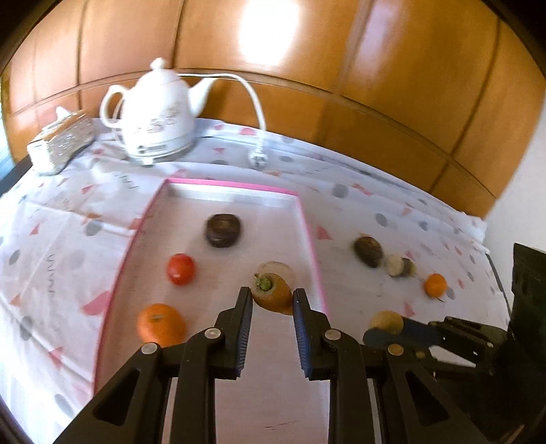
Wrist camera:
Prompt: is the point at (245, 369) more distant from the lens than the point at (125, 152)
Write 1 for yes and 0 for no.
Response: 0

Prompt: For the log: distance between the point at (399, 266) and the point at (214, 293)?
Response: around 24.5 cm

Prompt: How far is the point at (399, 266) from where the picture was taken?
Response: around 25.4 cm

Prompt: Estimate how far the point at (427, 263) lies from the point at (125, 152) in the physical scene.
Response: around 64.0 cm

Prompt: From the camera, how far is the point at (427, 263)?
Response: around 31.4 cm

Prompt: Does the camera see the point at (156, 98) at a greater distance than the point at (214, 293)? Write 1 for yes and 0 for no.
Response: 1

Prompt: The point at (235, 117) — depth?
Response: around 42.4 cm

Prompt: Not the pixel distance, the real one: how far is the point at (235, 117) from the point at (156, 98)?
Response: around 21.0 cm

